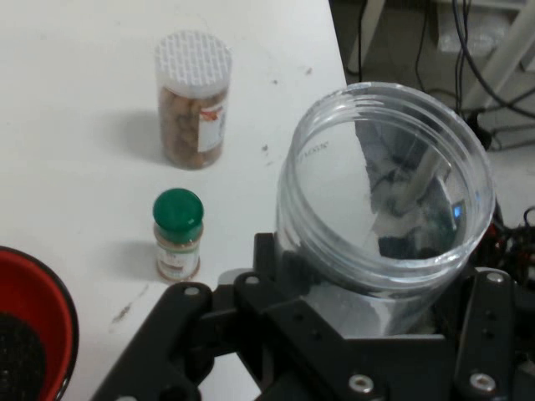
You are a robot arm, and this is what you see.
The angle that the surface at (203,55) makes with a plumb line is 86 deg.
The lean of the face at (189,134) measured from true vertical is 1 deg.
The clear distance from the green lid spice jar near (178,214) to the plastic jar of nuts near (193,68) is 9cm.
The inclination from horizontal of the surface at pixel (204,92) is 88 deg.
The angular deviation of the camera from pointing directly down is 33 deg.
